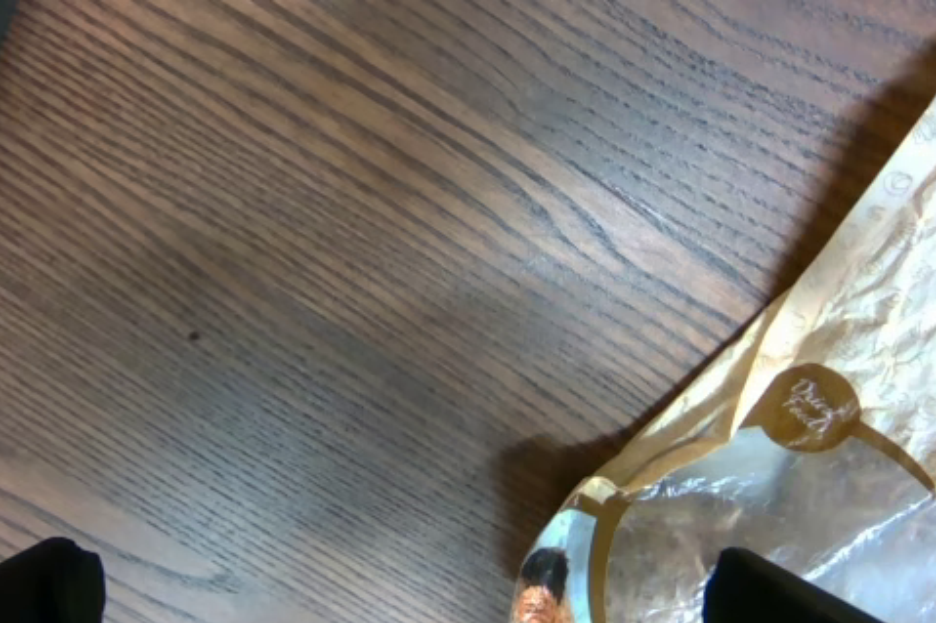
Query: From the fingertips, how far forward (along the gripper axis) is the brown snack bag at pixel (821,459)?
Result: about 61 millimeters
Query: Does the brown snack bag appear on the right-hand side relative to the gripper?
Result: yes
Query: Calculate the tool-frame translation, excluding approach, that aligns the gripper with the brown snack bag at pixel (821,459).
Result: right: 108 millimeters, then down: 23 millimeters
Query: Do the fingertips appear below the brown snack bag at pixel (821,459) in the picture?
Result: yes
